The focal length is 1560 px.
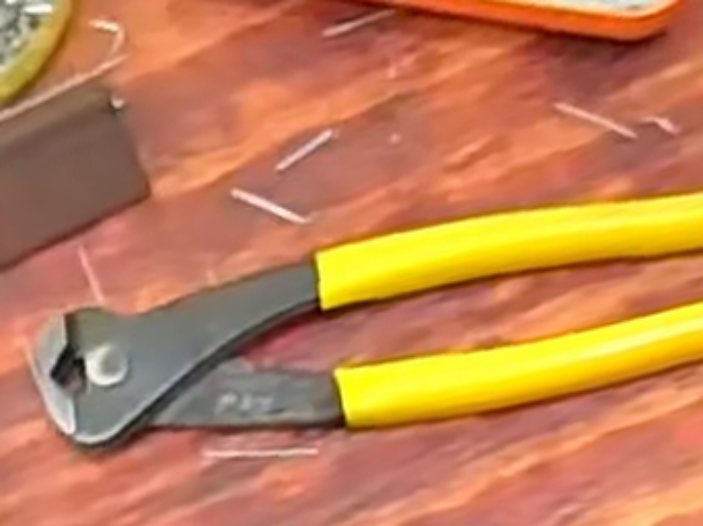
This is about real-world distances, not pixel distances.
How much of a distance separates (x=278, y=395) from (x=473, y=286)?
0.165ft

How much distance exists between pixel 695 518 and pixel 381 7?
5.58 inches

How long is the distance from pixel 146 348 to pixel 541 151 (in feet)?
0.334

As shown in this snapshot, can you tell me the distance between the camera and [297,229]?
352 mm

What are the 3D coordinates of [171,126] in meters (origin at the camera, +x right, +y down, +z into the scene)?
(-0.042, -0.032, 0.362)

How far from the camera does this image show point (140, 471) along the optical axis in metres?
0.330

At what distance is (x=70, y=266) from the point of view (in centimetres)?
35.1

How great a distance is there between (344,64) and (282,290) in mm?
66

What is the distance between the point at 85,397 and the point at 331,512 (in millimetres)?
57

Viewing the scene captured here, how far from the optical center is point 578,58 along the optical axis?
36.9 centimetres

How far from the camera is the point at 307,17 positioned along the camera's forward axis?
1.235ft

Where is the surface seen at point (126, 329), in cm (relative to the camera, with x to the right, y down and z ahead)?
(-4.8, 1.4, 32.7)

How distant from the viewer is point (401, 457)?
0.331 meters

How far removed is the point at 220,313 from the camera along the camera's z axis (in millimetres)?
330

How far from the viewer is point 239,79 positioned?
36.9 cm

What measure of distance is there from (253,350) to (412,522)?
5.0 centimetres

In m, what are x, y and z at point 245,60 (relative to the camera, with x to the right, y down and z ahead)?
(-0.025, -0.048, 0.371)

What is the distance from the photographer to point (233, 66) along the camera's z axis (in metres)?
0.370
